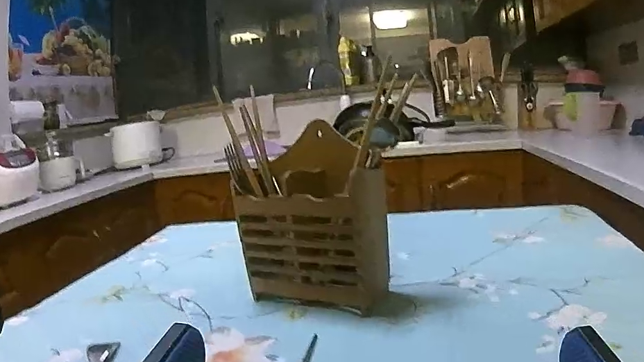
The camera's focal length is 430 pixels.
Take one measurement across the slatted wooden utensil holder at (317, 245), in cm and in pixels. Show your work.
Real size ≈ 18.7 cm
Opposite edges: (306, 126), (314, 303)
Size in pixels = √((314 − 306)² + (303 − 126)²) = 177 px
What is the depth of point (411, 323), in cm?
37.1
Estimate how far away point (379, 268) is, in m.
0.42
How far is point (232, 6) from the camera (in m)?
2.12
